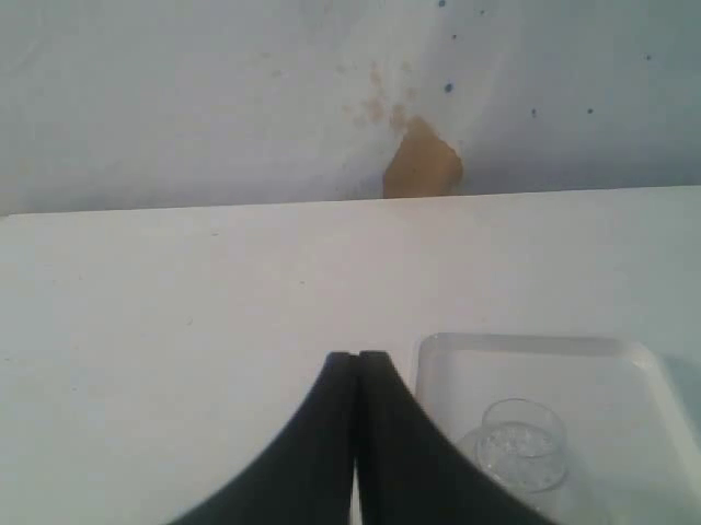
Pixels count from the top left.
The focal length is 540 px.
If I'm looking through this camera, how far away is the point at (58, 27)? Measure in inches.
Somewhere near 24.2 inches.
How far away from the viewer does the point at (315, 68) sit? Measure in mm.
I'd say 625 millimetres.
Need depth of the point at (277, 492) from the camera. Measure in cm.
The camera is 6.6 centimetres from the point at (277, 492).
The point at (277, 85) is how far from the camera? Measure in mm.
About 637 millimetres.
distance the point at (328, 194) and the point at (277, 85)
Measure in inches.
They're about 6.0 inches apart.
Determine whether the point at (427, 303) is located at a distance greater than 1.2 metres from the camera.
no
